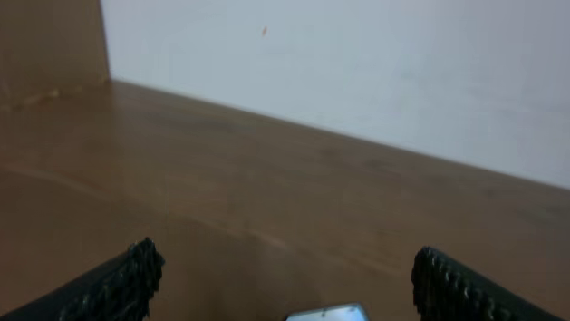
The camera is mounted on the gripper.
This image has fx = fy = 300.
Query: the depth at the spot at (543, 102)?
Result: It's roughly 513 millimetres from the lens.
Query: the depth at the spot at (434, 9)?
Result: It's roughly 485 millimetres from the lens.
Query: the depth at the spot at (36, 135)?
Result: It's roughly 429 millimetres from the lens.
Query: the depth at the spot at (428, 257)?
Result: It's roughly 94 millimetres from the lens.
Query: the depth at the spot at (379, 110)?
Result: It's roughly 579 millimetres from the lens.
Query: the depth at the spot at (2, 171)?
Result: It's roughly 352 millimetres from the lens.
